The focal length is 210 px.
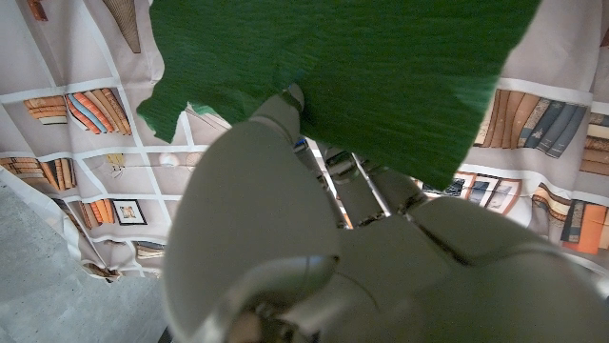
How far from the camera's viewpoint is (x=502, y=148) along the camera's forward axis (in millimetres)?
436

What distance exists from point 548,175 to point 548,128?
0.102 m

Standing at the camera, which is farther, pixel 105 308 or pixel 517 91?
pixel 105 308

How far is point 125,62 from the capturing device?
0.476 meters

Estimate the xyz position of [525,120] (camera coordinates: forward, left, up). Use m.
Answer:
(0.411, -0.438, 0.100)

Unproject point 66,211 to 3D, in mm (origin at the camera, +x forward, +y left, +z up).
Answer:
(716, 791, -109)

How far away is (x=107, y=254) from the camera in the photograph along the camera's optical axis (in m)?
0.810

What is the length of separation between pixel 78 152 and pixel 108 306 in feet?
2.553

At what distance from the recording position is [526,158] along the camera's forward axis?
0.437 metres

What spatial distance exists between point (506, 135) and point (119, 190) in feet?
3.297

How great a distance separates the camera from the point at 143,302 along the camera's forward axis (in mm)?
1181

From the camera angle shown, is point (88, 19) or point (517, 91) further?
point (88, 19)

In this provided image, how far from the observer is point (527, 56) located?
1.194ft

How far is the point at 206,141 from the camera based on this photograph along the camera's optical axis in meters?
0.525

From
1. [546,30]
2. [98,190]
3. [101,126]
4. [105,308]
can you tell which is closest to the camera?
[546,30]

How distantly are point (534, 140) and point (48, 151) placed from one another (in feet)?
4.005

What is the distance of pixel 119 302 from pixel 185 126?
3.468ft

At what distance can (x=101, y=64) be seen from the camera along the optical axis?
0.485 m

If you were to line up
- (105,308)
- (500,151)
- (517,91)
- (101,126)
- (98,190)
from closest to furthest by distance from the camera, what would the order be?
(517,91), (500,151), (101,126), (98,190), (105,308)

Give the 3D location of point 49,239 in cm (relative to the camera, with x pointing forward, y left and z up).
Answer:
(79.2, 93.4, -21.6)

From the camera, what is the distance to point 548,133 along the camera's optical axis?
40.0 cm

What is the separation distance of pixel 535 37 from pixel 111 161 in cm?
97.9

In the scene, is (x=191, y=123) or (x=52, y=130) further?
(x=52, y=130)
